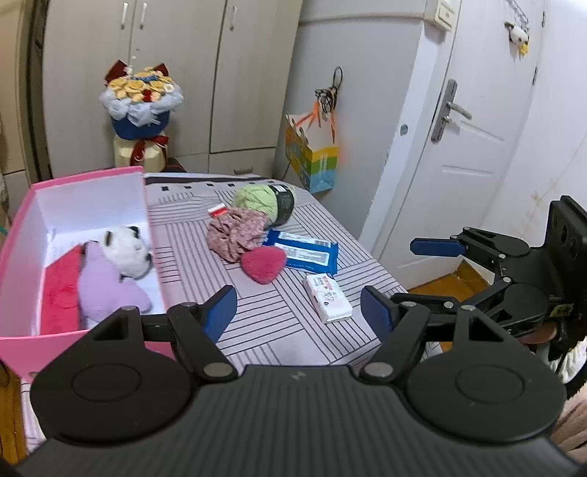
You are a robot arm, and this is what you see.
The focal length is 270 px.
Answer this for the image: the point at [491, 217] closer to the camera than the point at [159, 125]? (Y/N)

N.

Answer this for the image: the point at [356, 56] closer to the camera than the point at [423, 331]? (Y/N)

N.

Answer this for the image: the point at [343, 302] closer to the camera than the point at [410, 71]? (Y/N)

Y.

Give the depth of the point at [287, 72] relative to the camera. (Unit: cm) Reply in plain English.

112.8cm, roughly.

Distance from the point at [423, 331] to the point at [356, 56], in cm? Reply in plain English.

Around 97.5cm.

